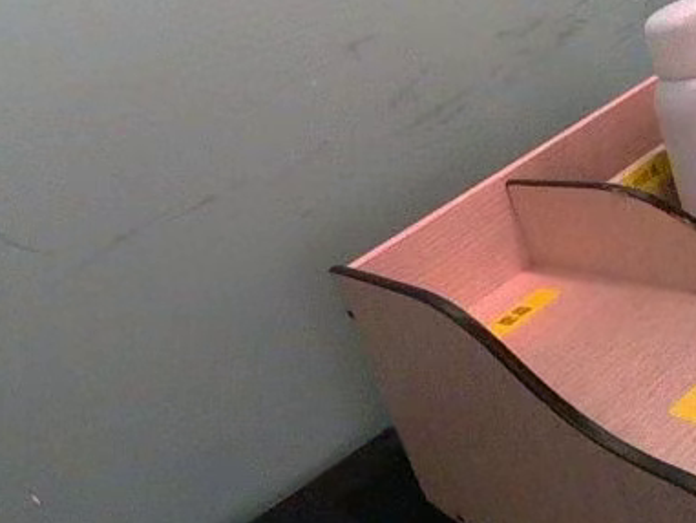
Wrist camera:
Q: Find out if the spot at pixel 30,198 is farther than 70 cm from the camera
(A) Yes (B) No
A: B
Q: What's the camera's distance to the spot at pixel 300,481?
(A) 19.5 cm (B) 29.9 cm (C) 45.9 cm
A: C
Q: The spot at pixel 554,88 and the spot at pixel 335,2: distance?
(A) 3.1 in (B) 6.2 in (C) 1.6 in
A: B
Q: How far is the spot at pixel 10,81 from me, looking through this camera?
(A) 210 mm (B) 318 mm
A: B
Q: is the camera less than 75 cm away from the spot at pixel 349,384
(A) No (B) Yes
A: B
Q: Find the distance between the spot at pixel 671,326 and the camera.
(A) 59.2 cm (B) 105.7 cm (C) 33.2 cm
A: C
